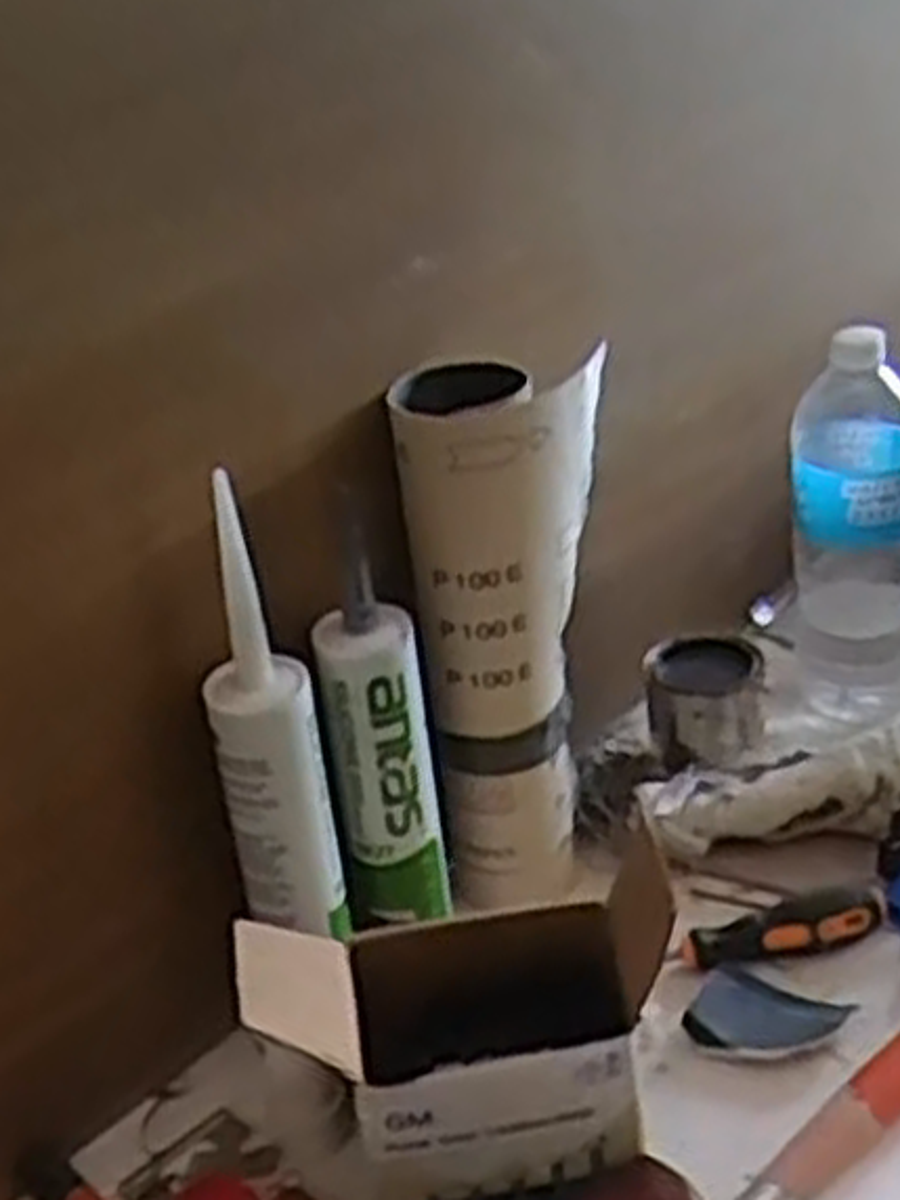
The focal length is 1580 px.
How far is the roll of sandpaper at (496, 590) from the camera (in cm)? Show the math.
Edges: (489, 358), (560, 896)
Physical size ≈ 29.4 cm
Apparent size = sqrt((560 - 489)^2 + (896 - 358)^2) = 543 px
Distance = focal length * physical size / apparent size = 1580 * 29.4 / 543 = 85.5 cm
